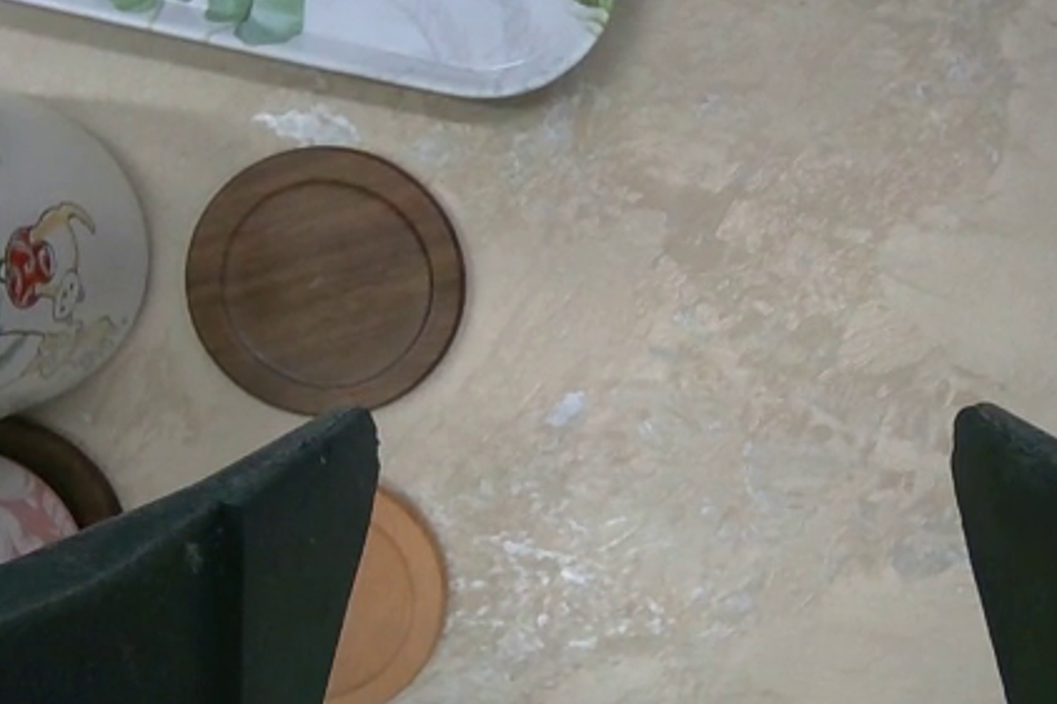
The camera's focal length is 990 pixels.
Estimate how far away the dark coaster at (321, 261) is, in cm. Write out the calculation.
True size ≈ 8.9 cm
Opposite edges: (190, 297), (460, 262)
Size in the image = √((460 − 190)² + (297 − 262)²) = 272 px
Distance = focal length × true size ÷ size in the image = 990 × 8.9 ÷ 272 = 32.4 cm
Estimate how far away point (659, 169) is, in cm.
34.5
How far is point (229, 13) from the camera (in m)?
0.315
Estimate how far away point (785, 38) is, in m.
0.347
